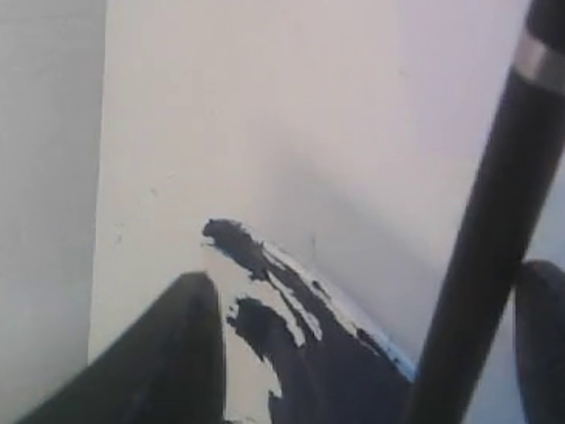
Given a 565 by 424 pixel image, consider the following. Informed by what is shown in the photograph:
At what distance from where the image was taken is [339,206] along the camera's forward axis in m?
0.25

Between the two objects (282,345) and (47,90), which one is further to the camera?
(47,90)

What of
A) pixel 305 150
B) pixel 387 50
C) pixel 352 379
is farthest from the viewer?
pixel 305 150

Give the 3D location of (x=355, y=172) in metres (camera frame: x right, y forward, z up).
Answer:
(0.022, 0.236, 0.012)

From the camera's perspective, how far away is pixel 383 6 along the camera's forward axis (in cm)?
20.5

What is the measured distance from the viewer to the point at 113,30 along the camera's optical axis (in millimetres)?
550

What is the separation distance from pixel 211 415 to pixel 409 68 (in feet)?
0.37

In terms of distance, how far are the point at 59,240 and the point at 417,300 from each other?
65.6cm

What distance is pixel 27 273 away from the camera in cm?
83.3

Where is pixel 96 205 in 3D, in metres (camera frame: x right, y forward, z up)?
(-0.185, 0.792, 0.009)

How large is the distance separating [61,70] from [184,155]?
0.977 feet

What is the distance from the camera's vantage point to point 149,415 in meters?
0.09

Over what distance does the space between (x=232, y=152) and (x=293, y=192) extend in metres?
0.07

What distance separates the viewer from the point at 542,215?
0.521 ft

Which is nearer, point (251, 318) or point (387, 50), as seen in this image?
point (387, 50)

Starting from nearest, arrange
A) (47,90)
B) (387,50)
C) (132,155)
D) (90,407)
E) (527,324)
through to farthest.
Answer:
(90,407), (527,324), (387,50), (132,155), (47,90)

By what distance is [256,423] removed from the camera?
326 mm

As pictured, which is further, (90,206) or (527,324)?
(90,206)

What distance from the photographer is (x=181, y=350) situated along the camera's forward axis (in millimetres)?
102

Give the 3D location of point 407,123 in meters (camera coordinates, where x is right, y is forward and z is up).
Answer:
(0.034, 0.203, 0.024)

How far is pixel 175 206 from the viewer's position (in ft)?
1.47

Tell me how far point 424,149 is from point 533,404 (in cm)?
9.7
